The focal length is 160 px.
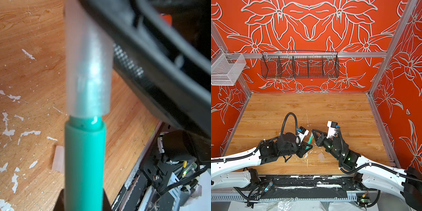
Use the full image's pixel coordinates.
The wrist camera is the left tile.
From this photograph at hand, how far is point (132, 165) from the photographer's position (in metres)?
0.331

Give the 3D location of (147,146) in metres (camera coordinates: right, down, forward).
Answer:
(0.093, 0.087, 0.379)

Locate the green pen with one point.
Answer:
[83, 166]

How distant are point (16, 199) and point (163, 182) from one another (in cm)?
29.2

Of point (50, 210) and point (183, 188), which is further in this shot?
point (183, 188)

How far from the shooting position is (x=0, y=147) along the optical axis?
0.199 meters

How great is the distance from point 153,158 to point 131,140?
66 mm

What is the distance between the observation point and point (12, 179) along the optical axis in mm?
195

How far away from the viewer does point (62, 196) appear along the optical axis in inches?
3.26

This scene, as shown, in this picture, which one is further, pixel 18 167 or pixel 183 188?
pixel 183 188

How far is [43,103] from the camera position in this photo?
0.865 feet

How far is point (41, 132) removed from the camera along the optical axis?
242mm

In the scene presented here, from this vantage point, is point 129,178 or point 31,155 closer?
point 31,155

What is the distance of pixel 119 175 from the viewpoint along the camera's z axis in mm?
303

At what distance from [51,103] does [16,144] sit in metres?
0.089

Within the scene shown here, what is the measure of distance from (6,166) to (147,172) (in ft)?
0.887

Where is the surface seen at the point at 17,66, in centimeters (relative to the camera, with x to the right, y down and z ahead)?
(-15.8, -6.6, 25.8)

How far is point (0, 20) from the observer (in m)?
0.270

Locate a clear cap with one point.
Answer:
(87,70)
